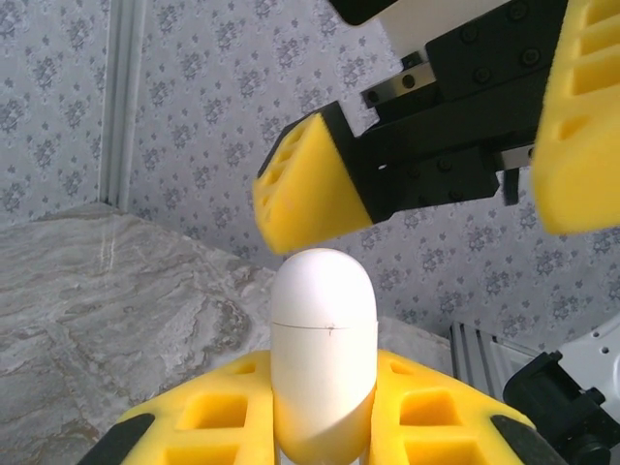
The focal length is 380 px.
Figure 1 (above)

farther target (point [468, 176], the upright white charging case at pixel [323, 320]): point [468, 176]
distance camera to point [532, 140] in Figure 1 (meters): 0.150
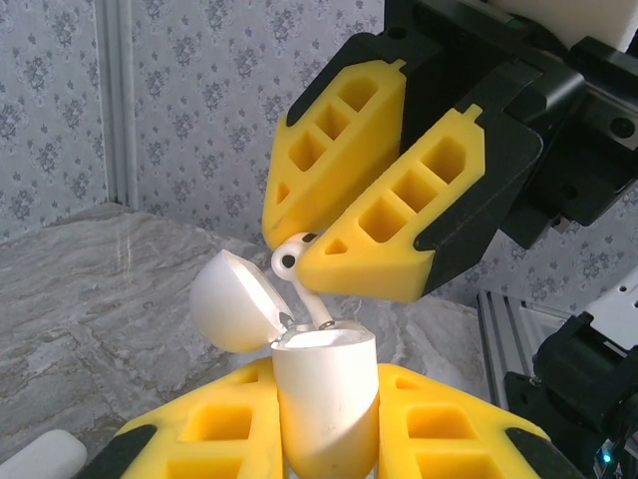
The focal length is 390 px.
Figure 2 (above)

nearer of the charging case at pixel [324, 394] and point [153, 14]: charging case at pixel [324, 394]
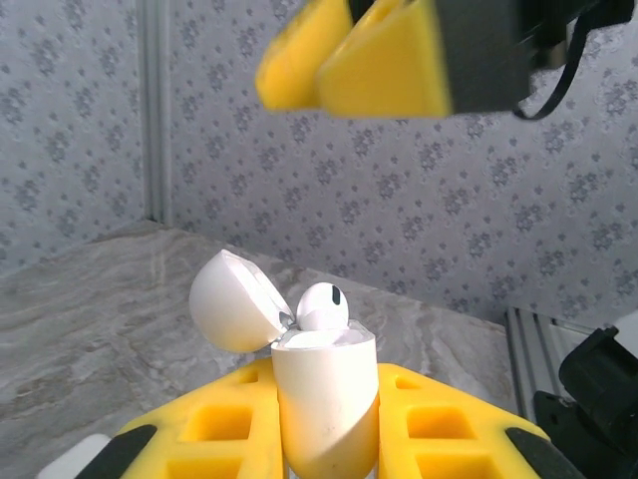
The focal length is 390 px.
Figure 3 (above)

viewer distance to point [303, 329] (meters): 0.086
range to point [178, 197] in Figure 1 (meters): 0.776
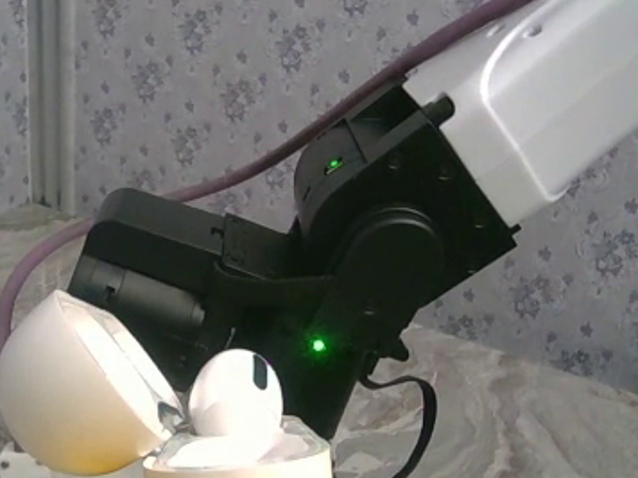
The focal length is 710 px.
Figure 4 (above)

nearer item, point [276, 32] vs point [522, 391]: point [522, 391]
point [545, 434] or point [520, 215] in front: point [520, 215]
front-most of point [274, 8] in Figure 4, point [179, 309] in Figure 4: point [179, 309] in Figure 4
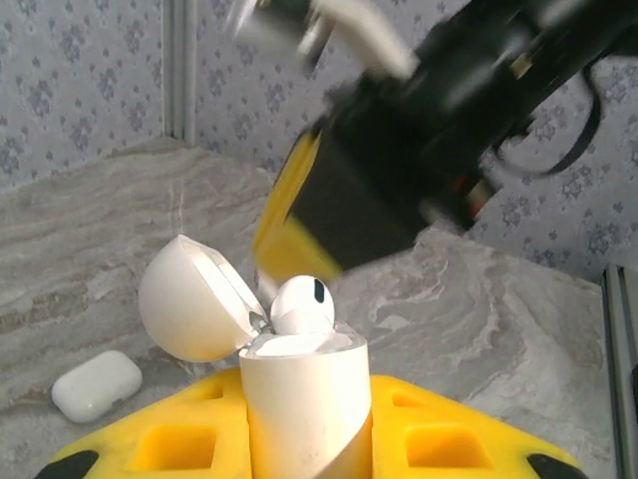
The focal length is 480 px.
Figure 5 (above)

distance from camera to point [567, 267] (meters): 0.692
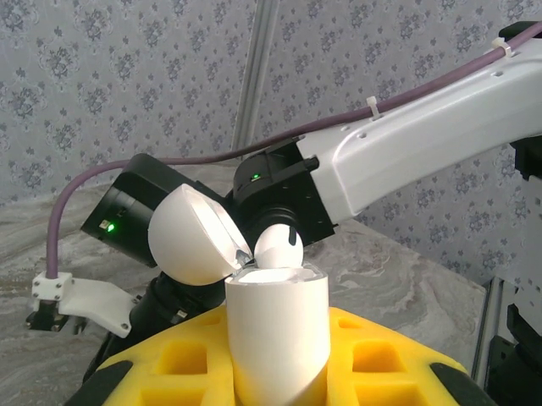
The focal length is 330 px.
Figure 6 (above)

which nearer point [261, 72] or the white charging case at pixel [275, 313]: white charging case at pixel [275, 313]
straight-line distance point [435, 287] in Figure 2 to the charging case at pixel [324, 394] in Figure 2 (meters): 0.062
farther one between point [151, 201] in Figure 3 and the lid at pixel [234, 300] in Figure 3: point [151, 201] in Figure 3
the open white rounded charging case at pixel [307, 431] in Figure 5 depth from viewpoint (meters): 0.069
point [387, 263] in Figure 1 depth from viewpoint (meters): 0.699
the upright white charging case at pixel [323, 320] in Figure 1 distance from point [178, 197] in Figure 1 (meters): 0.765
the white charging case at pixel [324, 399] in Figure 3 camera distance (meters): 0.069
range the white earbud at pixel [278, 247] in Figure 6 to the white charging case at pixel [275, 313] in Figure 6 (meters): 0.033
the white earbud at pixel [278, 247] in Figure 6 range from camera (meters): 0.091
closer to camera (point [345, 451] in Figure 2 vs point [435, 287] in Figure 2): point [345, 451] in Figure 2
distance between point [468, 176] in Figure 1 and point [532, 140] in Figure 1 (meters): 0.027
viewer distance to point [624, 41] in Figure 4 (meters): 0.239
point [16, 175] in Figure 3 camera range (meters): 0.563
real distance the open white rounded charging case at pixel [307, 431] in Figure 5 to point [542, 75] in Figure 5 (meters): 0.191
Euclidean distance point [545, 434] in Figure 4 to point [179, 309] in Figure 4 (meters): 0.407
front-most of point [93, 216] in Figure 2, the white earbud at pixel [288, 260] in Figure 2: white earbud at pixel [288, 260] in Figure 2
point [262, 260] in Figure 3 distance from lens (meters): 0.714
